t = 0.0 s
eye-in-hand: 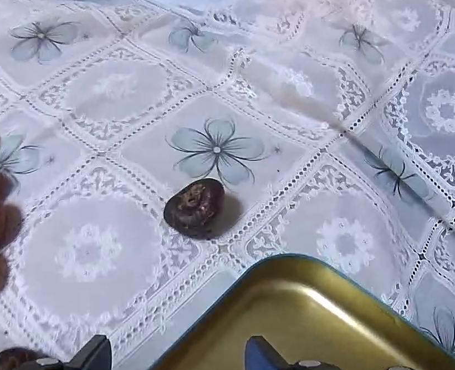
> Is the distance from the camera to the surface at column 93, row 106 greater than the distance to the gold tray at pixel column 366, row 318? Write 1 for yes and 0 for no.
1
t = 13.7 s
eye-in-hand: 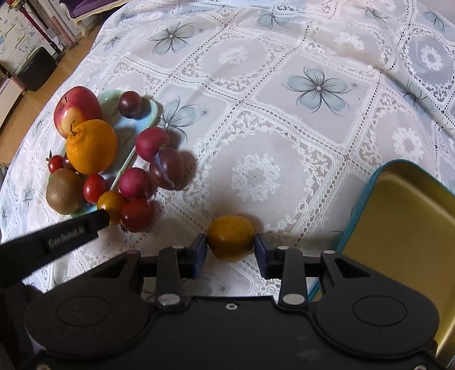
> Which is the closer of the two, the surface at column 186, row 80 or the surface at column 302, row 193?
The surface at column 302, row 193
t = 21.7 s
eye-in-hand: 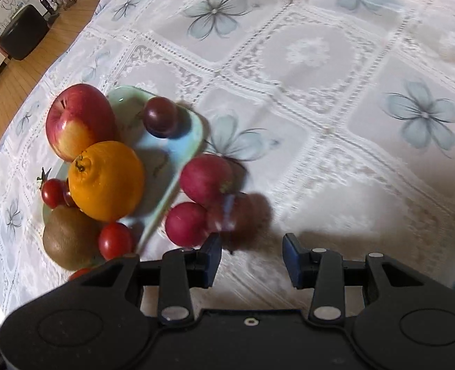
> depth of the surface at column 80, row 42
0.366 m
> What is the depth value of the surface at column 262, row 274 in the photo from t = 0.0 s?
0.247 m
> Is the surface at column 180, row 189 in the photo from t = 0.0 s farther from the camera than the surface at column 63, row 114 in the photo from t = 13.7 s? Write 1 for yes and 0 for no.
1
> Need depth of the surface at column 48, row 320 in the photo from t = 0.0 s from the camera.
0.226 m
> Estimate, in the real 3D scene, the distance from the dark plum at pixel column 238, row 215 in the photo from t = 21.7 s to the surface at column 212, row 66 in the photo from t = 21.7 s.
0.155 m
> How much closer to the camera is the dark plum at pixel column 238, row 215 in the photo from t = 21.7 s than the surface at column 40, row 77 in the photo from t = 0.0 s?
0.205 m
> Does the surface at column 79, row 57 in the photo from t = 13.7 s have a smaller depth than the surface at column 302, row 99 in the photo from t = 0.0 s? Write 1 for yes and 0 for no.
0
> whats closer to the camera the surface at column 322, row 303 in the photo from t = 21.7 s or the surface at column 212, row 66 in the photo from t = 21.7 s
The surface at column 322, row 303 in the photo from t = 21.7 s
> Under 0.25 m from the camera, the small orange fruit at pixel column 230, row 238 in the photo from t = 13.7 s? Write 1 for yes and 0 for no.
1
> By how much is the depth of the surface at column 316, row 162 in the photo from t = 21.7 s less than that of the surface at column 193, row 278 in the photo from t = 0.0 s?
0.074 m
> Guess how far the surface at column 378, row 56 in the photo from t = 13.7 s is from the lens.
0.186 m
